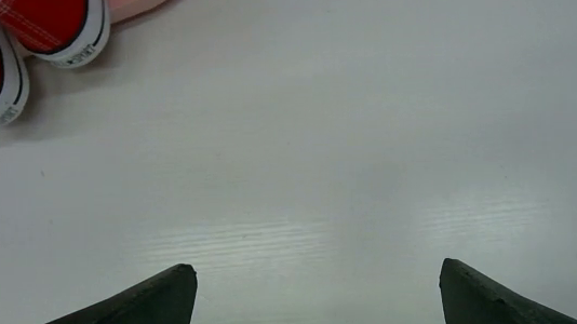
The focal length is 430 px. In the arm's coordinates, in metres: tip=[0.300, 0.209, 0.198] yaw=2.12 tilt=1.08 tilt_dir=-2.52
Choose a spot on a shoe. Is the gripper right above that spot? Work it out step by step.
Shoe: at (54, 4)
Going straight down, the gripper lands at: (358, 289)
Error right in the image ≈ -0.196 m
Error up in the image ≈ 0.194 m
Image right, in the arm's axes = (cos(yaw), sin(yaw)) = (cos(2.12), sin(2.12)) = (-0.522, 0.853)
Image up, in the arm's axes = (-sin(yaw), cos(yaw)) = (-0.853, -0.522)
Move = error right × image right + error up × image up = -0.196 × (-0.522, 0.853) + 0.194 × (-0.853, -0.522) = (-0.063, -0.268) m
Goal = tip + move = (0.300, 0.209) + (-0.063, -0.268) = (0.237, -0.059) m
Length of the move = √((-0.063)² + (-0.268)²) = 0.275 m
Lined up (within 0.02 m)? 0.275 ≥ 0.02, so no
